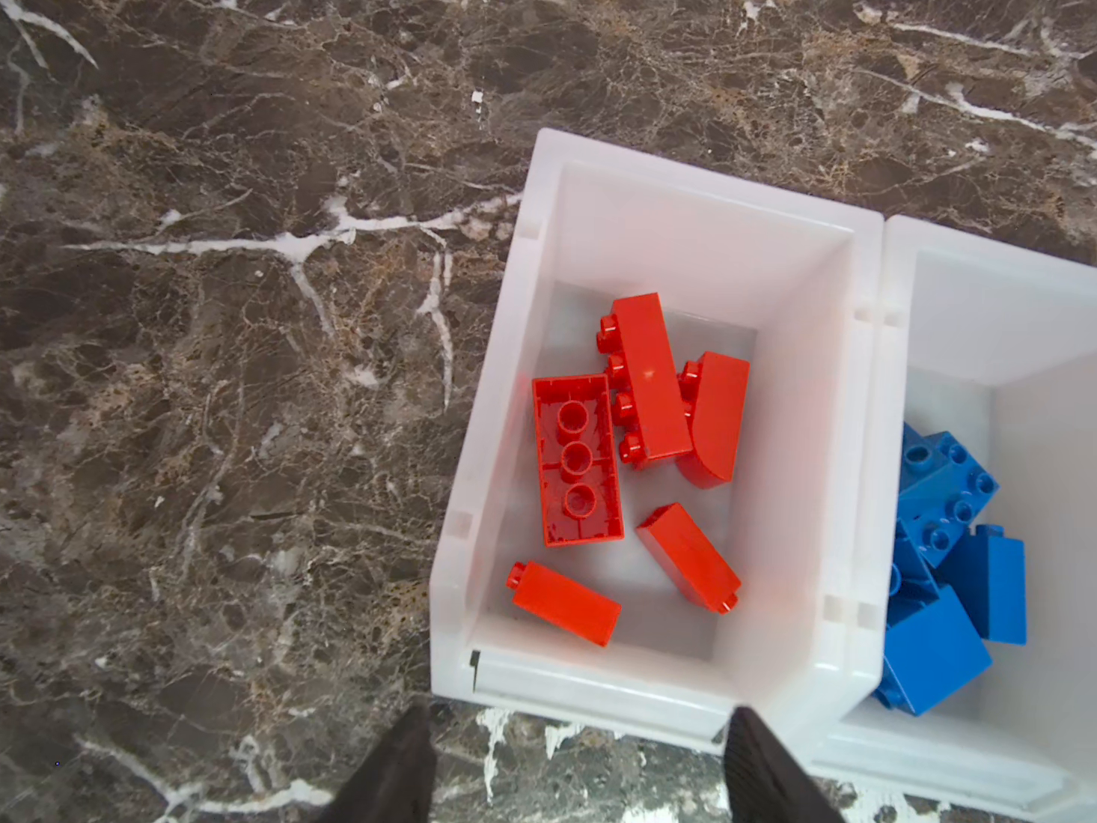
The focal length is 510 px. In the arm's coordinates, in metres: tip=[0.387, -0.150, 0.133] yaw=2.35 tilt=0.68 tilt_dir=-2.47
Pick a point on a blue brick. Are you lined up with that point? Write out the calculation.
Blue brick: at (981, 569)
Where the gripper would land if lowered straight down: (552, 659)
Error right in the picture ≈ 0.173 m
Error up in the picture ≈ 0.026 m
Picture right, in the arm's axes = (cos(yaw), sin(yaw)) = (cos(2.35), sin(2.35)) = (-0.703, 0.711)
Picture up, in the arm's axes = (-sin(yaw), cos(yaw)) = (-0.711, -0.703)
Move = error right × picture right + error up × picture up = 0.173 × (-0.703, 0.711) + 0.026 × (-0.711, -0.703) = (-0.140, 0.105) m
New position = tip + move = (0.387, -0.150) + (-0.140, 0.105) = (0.247, -0.045) m
Length of the move = √((-0.140)² + 0.105²) = 0.175 m
Lined up (within 0.02 m)? 0.175 ≥ 0.02, so no
